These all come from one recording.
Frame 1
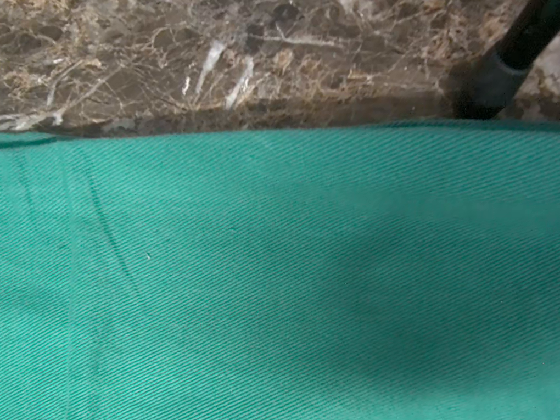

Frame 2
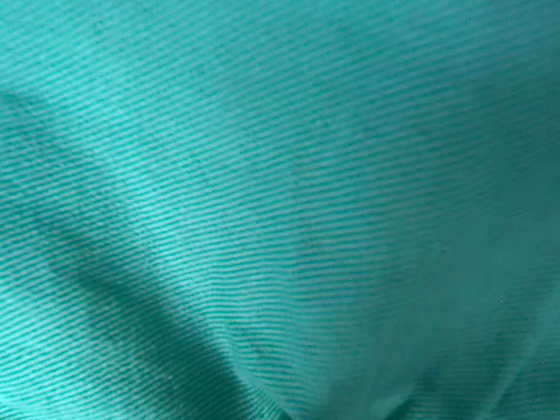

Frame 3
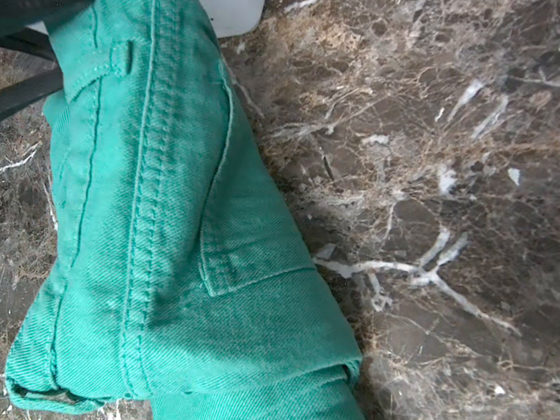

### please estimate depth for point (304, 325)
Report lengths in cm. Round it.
Roughly 17 centimeters from the viewpoint.

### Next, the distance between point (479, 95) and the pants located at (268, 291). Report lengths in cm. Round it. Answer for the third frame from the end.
Close to 11 centimeters.

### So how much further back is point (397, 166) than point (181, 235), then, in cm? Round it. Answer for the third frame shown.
Point (397, 166) sits 5 centimeters further back.

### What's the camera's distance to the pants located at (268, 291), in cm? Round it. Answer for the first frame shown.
Estimated at 15 centimeters.

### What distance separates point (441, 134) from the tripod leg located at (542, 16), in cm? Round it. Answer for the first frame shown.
Straight line: 4 centimeters.

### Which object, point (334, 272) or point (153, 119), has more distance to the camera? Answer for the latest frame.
Point (334, 272).

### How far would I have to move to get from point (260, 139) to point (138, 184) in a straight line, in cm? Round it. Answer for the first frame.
Around 6 centimeters.

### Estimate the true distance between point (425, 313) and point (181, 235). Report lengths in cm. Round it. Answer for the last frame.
Roughly 13 centimeters in a straight line.

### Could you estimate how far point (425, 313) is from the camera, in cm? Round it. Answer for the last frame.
Somewhere near 19 centimeters.

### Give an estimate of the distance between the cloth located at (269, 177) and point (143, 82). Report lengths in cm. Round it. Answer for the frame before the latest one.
3 centimeters or so.

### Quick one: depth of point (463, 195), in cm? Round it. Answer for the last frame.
Roughly 19 centimeters from the viewpoint.

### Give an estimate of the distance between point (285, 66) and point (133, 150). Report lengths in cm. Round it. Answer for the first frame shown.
Estimated: 8 centimeters.

